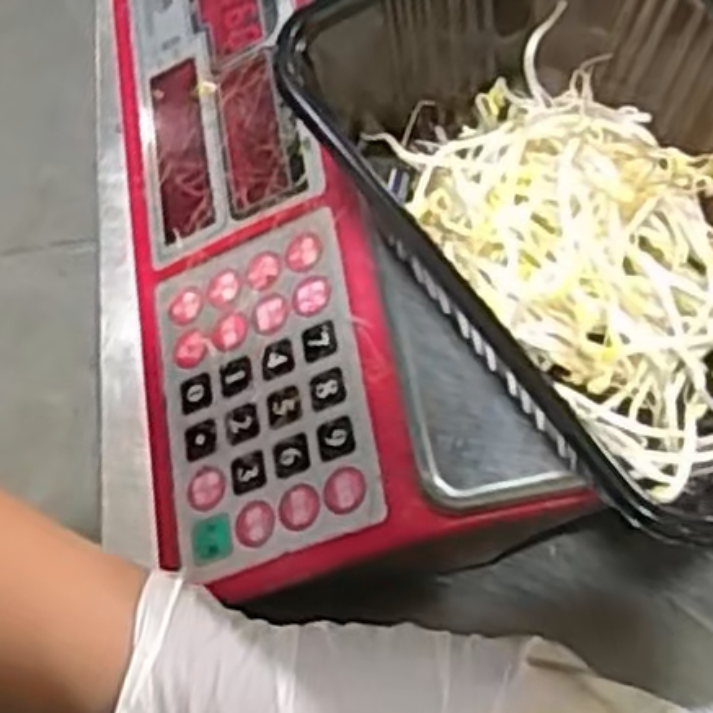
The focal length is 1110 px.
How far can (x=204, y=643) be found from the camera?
31.2cm

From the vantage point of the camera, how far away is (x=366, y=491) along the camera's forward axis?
35.1 centimetres

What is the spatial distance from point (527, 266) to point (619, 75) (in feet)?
0.245

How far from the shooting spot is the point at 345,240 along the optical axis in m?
0.387

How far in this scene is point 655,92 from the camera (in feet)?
1.108

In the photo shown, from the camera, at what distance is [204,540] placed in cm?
37.4

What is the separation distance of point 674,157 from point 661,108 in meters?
0.019

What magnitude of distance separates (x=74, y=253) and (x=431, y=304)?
1.218 metres

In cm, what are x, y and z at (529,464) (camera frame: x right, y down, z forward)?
(5.0, 3.1, 31.5)

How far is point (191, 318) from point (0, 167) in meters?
1.249

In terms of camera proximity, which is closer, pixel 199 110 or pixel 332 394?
pixel 332 394

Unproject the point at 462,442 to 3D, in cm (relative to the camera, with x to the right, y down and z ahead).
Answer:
(3.1, 2.5, 32.0)

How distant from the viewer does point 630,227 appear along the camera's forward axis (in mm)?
325

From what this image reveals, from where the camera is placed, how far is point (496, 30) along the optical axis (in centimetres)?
35.9

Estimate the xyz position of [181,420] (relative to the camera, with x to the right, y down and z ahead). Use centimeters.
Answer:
(-6.0, 2.2, 39.4)

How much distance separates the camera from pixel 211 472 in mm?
383

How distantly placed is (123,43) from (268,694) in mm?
303

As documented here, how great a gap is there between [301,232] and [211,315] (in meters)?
0.045

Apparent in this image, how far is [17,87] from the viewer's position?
159.5 cm
